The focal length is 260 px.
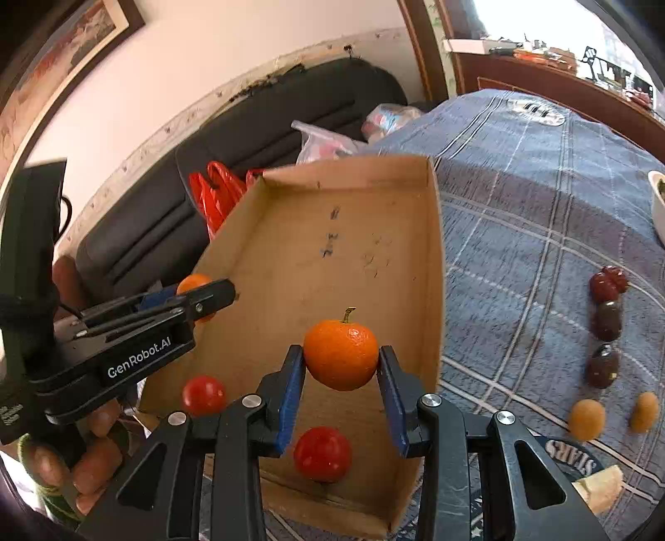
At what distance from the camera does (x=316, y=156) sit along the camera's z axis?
2.617 feet

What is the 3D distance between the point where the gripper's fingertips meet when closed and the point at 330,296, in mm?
75

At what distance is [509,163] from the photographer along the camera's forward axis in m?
0.24

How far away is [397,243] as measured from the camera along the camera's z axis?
212 millimetres

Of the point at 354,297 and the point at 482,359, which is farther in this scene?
the point at 354,297

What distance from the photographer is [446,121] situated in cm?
33.0

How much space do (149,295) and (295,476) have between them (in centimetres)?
15.7

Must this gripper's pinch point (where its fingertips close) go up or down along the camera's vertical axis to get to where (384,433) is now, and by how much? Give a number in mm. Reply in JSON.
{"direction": "down", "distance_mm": 49}

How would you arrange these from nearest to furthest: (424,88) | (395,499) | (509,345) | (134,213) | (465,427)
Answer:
(465,427) < (395,499) < (509,345) < (134,213) < (424,88)

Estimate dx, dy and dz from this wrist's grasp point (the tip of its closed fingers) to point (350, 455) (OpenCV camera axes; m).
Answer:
(0.005, 0.057, -0.010)

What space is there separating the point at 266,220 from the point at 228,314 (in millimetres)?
126

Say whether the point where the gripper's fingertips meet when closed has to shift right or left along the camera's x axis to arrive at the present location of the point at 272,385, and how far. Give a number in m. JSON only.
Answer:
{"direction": "left", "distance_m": 0.026}

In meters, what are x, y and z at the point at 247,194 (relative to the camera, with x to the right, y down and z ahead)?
(-0.107, -0.107, 0.272)

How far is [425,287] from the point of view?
0.18 m

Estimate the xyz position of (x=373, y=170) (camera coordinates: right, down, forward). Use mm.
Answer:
(36, -124, 254)

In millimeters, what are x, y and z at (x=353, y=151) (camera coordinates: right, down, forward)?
(45, -413, 707)

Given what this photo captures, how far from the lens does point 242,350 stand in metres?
0.19

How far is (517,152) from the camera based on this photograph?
247 mm

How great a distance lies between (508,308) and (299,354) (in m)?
0.14

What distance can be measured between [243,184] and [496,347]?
969mm

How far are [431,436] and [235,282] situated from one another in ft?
0.74

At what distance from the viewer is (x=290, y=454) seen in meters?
0.14

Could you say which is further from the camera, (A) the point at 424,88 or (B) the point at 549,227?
(A) the point at 424,88

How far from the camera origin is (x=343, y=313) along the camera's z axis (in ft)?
0.61

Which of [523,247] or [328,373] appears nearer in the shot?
[328,373]

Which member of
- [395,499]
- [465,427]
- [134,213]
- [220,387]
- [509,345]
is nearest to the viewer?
[465,427]

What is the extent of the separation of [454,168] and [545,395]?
23.6 cm
